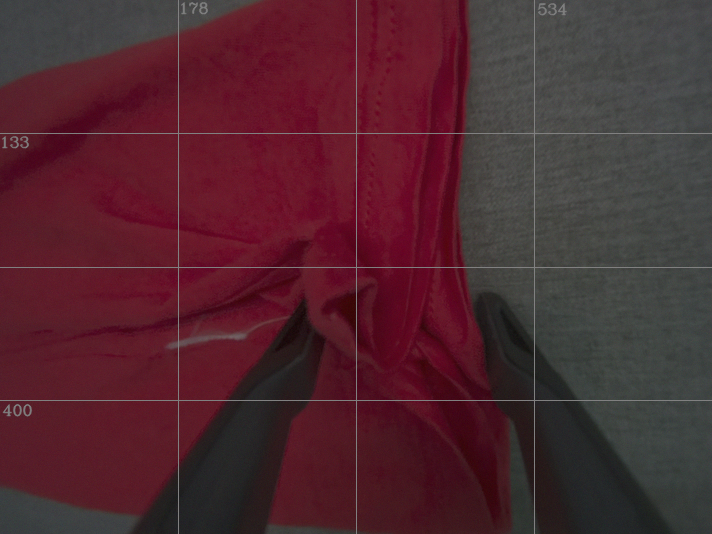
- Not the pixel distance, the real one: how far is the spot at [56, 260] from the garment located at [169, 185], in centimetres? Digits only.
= 5.0
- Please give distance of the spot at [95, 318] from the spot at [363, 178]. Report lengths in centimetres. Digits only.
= 9.8
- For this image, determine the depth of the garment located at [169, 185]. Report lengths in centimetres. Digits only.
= 11.7
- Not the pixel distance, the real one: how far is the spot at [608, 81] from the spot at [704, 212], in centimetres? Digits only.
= 3.5
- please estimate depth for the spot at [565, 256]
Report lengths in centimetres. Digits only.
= 8.2
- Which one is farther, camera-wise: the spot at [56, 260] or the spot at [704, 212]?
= spot at [56, 260]
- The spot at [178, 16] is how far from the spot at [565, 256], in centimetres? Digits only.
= 12.9
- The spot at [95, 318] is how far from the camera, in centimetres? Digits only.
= 12.5
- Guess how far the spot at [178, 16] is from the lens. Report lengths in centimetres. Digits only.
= 11.4
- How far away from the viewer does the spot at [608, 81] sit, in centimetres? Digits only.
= 7.7
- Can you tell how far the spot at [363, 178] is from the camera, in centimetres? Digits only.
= 9.5
